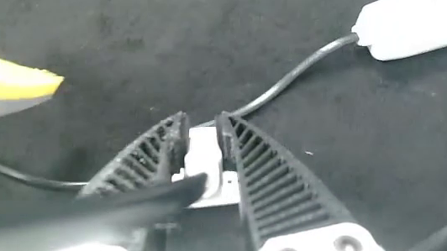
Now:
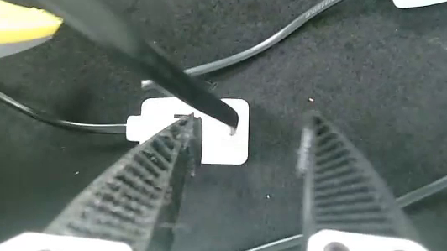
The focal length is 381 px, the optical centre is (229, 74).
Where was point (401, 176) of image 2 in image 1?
[410, 226]
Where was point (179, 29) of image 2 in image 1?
[173, 95]
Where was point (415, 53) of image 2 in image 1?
[402, 100]
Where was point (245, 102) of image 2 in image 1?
hidden
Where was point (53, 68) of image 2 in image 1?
[51, 141]
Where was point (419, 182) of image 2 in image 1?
[430, 231]
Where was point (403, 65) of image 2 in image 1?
[392, 112]
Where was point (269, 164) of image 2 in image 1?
hidden
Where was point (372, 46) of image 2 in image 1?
[359, 97]
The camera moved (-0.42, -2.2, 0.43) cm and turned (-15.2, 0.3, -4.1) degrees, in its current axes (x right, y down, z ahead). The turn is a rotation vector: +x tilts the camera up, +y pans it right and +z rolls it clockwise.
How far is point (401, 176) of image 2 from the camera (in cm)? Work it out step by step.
In image 1: (410, 226)
Lens distortion: small
Corrected for the turn = (410, 226) rotated by (15.2, -0.3, 4.1) degrees = (388, 129)
Shift in y = 129 - 176 = -47 px
Pixels from centre = 129 - 74 = 55 px
Depth = (focal length * move down - pixels from centre * move ahead) / shift = (381 * (-2.2) - 55 * 0.43) / (-47) = (-838.2 - 23.65) / (-47) = -861.85 / (-47) = 18.3 cm
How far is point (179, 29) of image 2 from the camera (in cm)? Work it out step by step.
In image 1: (173, 95)
Lens distortion: small
Corrected for the turn = (173, 95) rotated by (15.2, -0.3, 4.1) degrees = (172, -12)
Shift in y = -12 - 29 = -41 px
Pixels from centre = -12 - 74 = -86 px
Depth = (focal length * move down - pixels from centre * move ahead) / shift = (381 * (-2.2) - (-86) * 0.43) / (-41) = (-838.2 - (-36.98)) / (-41) = -801.22 / (-41) = 19.5 cm
